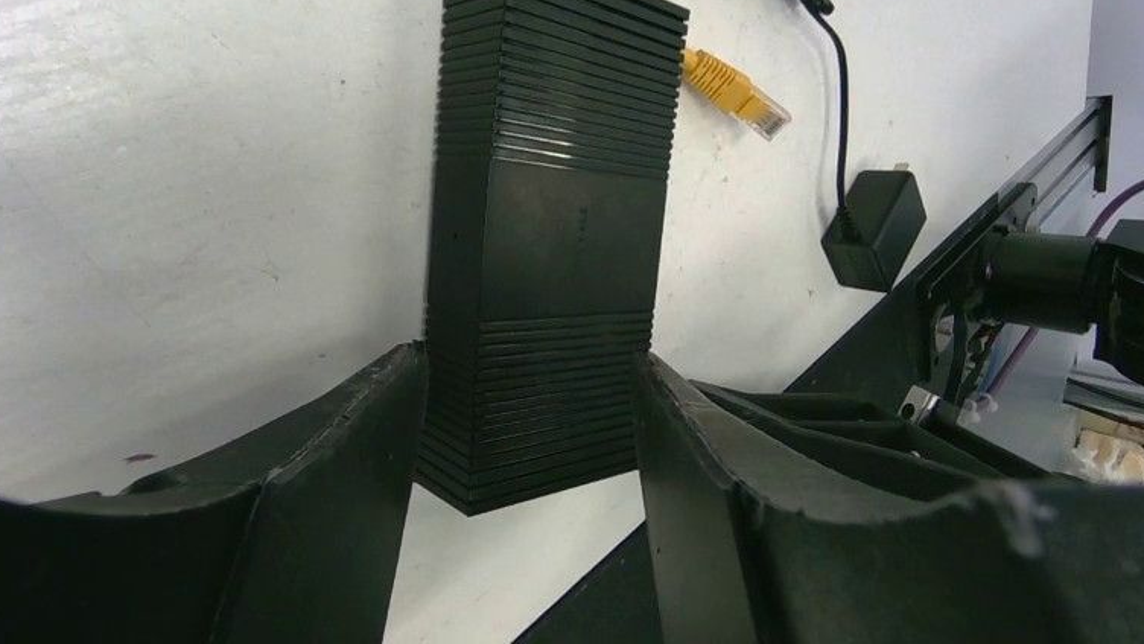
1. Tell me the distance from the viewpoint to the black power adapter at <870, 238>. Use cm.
29.7 centimeters.
